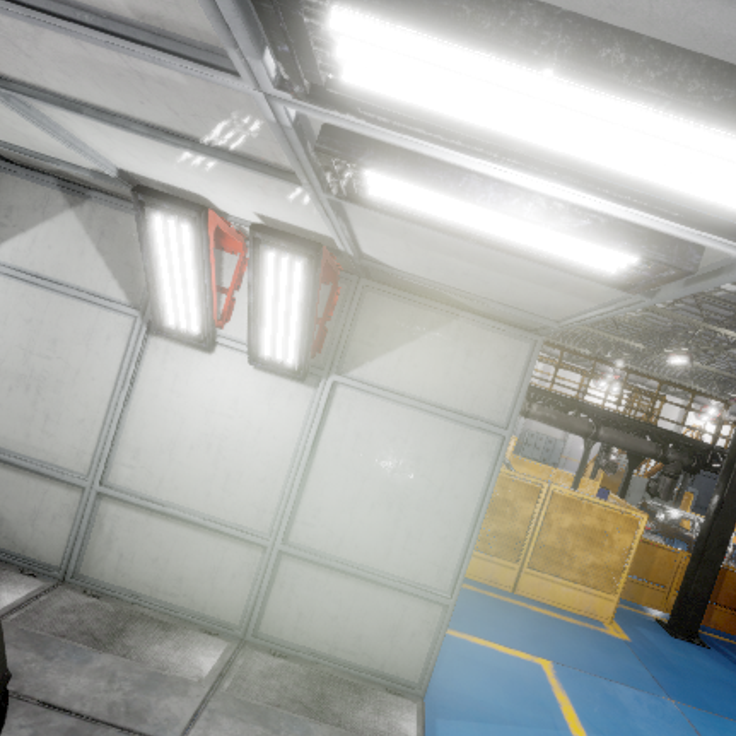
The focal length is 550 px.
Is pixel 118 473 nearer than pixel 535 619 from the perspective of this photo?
Yes

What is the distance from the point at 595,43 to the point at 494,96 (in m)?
0.33

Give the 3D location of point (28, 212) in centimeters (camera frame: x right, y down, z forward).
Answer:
(-350, -159, 602)

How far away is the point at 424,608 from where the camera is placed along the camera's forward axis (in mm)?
5636

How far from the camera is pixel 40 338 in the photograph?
6.00 meters

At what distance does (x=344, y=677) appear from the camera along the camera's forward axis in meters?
5.55

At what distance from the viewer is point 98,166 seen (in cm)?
452

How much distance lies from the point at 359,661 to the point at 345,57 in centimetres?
575

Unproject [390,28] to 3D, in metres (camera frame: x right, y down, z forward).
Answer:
(0.06, -0.79, 1.31)

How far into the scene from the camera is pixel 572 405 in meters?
15.5

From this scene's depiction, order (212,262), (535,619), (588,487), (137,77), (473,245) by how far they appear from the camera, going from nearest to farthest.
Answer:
(137,77), (473,245), (212,262), (535,619), (588,487)

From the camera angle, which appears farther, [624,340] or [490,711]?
[624,340]

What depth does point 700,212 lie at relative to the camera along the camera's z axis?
168 cm

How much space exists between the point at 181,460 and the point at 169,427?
363 millimetres

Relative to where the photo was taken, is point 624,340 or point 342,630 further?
point 624,340

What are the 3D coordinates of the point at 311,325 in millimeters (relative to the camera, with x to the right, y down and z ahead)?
(-503, -377, 5109)

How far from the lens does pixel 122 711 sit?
429cm

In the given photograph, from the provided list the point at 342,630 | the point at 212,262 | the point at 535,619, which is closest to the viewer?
the point at 212,262

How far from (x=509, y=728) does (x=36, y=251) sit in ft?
23.7

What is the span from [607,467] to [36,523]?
18.1 m

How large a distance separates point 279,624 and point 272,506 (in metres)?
1.26

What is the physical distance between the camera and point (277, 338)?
5.35 meters

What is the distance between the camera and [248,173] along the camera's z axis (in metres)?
3.41
